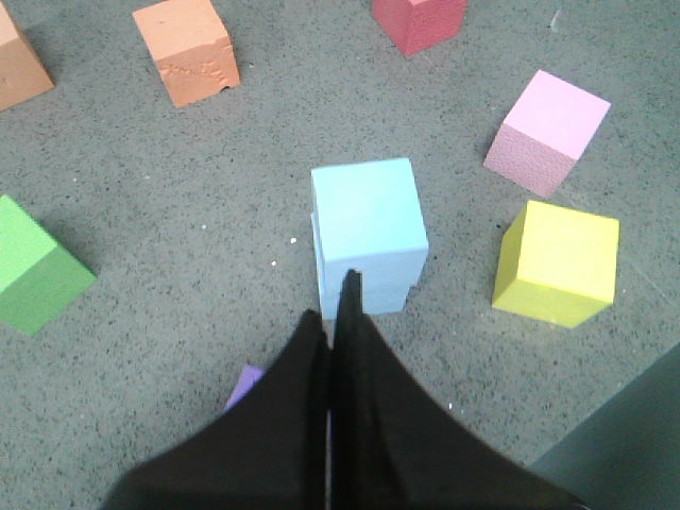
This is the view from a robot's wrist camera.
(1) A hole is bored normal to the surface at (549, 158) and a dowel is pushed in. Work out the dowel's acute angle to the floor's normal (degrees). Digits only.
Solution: 89
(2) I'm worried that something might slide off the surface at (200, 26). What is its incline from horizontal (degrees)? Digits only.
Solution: 2
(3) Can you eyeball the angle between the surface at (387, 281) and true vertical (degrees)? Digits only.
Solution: 0
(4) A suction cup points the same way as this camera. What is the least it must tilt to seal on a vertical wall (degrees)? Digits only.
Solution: 67
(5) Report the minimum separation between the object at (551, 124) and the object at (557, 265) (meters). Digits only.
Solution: 0.04
